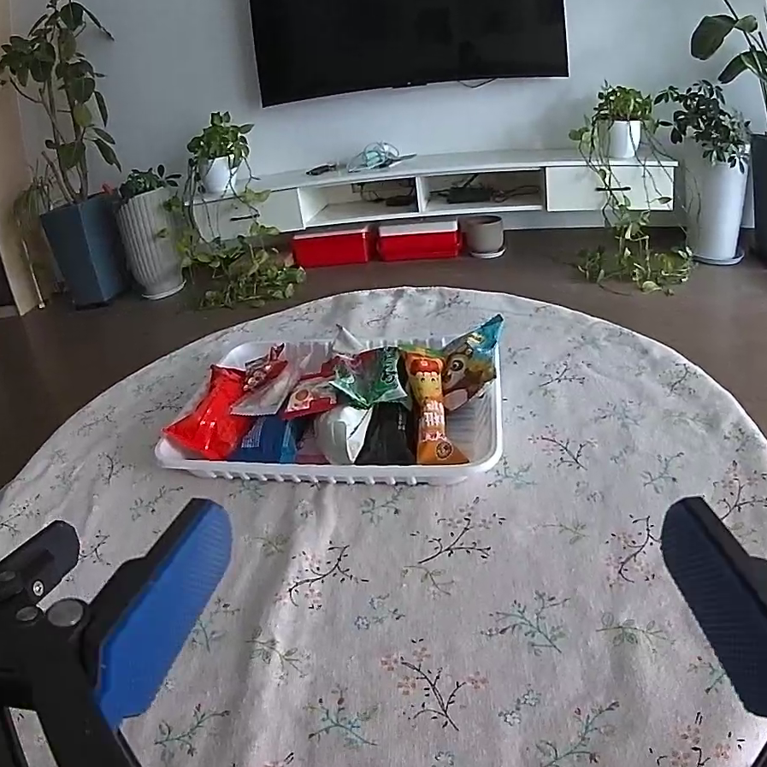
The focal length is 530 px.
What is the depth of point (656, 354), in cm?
50.5
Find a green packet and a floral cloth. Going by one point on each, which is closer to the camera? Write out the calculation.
Green packet: at (368, 378), depth ~ 41.8 cm
Floral cloth: at (478, 671), depth ~ 23.9 cm
Compare the depths: 23.9 < 41.8
Answer: floral cloth
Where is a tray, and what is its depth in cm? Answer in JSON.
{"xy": [483, 436], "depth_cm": 38.6}
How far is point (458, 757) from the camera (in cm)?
19.5
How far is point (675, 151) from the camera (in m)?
1.891
